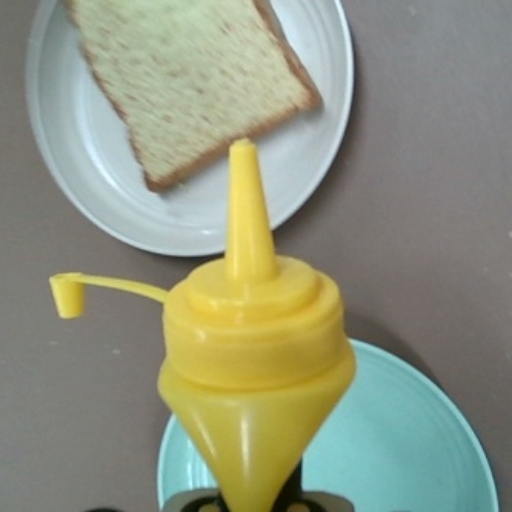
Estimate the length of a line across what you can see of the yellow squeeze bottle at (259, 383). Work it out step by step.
Actual span ≈ 3.5 cm
Edge pixels: (167, 348), (330, 410)
Span in the image = √((330 - 167)² + (410 - 348)²) = 174 px
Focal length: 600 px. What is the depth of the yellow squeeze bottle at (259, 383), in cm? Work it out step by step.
Depth = focal length · actual span / span in the image = 600 · 3.5 / 174 = 12.1 cm
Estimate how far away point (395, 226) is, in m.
0.337
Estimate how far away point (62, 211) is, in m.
0.391
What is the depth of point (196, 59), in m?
0.331
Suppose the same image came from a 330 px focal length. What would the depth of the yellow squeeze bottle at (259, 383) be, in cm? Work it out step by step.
Depth = focal length · actual span / span in the image = 330 · 3.5 / 174 = 6.6 cm
